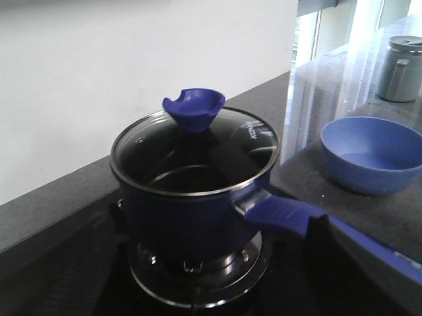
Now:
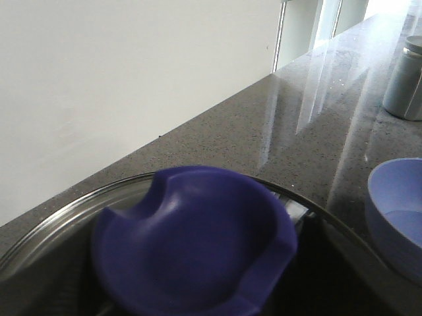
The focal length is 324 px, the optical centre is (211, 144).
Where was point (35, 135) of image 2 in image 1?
[125, 102]
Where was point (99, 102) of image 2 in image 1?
[160, 85]
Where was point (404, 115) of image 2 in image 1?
[387, 97]
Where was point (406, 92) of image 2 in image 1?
[388, 80]
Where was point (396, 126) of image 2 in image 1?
[381, 106]
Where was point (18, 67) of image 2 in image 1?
[119, 63]
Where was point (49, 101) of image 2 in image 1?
[133, 83]
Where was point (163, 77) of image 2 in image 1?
[201, 70]
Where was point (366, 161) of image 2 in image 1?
hidden
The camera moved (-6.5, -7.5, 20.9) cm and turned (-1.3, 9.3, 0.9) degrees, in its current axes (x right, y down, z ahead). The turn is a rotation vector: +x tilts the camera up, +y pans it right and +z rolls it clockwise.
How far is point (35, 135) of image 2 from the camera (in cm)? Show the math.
Same point in image 1: (125, 102)
Lens distortion: small
Corrected for the turn = (125, 102) rotated by (1.3, -9.3, -0.9) degrees = (64, 94)
Parallax in y = 94 - 135 = -41 px
Pixels from centre = 94 - 144 = -50 px
Depth = (focal length * move down - pixels from centre * move ahead) / parallax = (324 * (-7.5) - (-50) * 20.9) / (-41) = (-2430 - (-1045)) / (-41) = -1385 / (-41) = 33.8 cm
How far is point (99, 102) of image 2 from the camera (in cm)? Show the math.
Same point in image 1: (160, 85)
Lens distortion: small
Corrected for the turn = (160, 85) rotated by (1.3, -9.3, -0.9) degrees = (103, 76)
Parallax in y = 76 - 102 = -26 px
Pixels from centre = 76 - 144 = -68 px
Depth = (focal length * move down - pixels from centre * move ahead) / parallax = (324 * (-7.5) - (-68) * 20.9) / (-26) = (-2430 - (-1421.2)) / (-26) = -1008.8 / (-26) = 38.8 cm
